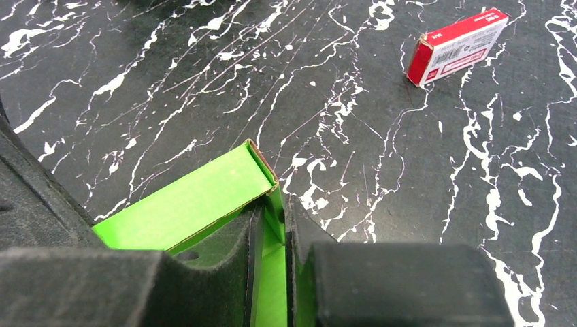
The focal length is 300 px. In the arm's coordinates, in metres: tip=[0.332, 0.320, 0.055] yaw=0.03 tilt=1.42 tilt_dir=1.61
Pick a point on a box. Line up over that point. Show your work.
Box: at (198, 197)
Going straight down, the gripper lands at: (273, 201)
Error right in the picture ≈ -0.024 m
Error up in the picture ≈ -0.015 m
Picture right, in the arm's axes = (cos(yaw), sin(yaw)) = (cos(0.03), sin(0.03)) = (1.000, 0.030)
Picture up, in the arm's axes = (-sin(yaw), cos(yaw)) = (-0.030, 1.000)
Move = error right * picture right + error up * picture up = -0.024 * (1.000, 0.030) + (-0.015) * (-0.030, 1.000) = (-0.024, -0.016) m
Goal = tip + move = (0.332, 0.320) + (-0.024, -0.016) = (0.308, 0.304) m
Distance to move = sqrt((-0.024)^2 + (-0.016)^2) = 0.029 m
Already lined up (within 0.02 m)? 0.029 >= 0.02, so no
